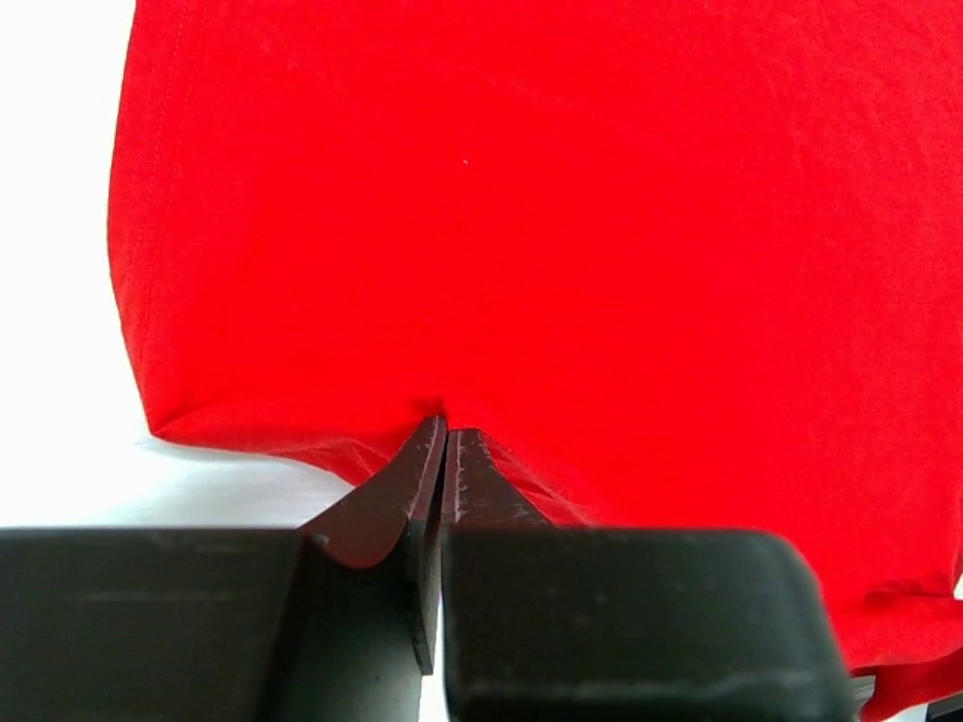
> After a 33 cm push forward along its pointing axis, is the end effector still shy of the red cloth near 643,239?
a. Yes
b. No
b
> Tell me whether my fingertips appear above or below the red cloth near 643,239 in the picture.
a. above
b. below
b
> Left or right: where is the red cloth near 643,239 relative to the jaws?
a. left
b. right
b
